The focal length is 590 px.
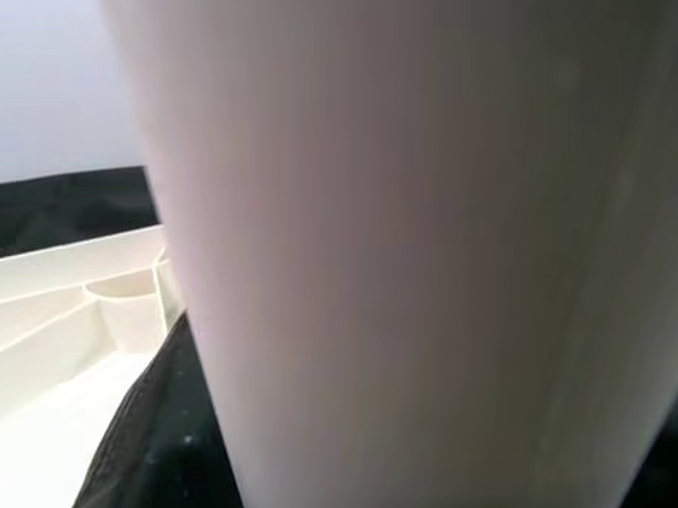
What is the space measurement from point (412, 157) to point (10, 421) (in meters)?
0.294

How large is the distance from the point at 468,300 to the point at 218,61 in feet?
0.096

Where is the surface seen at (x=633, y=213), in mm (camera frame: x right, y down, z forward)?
(24, -3, 48)

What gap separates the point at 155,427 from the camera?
0.062 m

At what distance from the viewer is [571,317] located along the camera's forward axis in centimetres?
5.3

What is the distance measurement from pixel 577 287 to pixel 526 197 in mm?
10

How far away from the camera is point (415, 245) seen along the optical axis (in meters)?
0.050

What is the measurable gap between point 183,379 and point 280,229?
0.081 feet

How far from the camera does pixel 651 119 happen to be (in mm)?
44

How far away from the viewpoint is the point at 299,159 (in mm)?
48

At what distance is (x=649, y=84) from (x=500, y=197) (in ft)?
0.045

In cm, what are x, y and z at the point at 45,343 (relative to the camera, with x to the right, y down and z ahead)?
(-15.7, 4.8, 31.9)

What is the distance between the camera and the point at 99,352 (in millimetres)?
336

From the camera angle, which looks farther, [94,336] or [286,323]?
[94,336]

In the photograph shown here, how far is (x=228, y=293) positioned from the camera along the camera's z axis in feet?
0.191

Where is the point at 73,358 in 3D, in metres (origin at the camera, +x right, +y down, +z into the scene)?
(-0.144, 0.056, 0.323)

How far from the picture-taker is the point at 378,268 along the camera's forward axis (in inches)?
2.02

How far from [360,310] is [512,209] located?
0.016 meters

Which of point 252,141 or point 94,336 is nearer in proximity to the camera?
point 252,141

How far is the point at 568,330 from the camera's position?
5.4cm
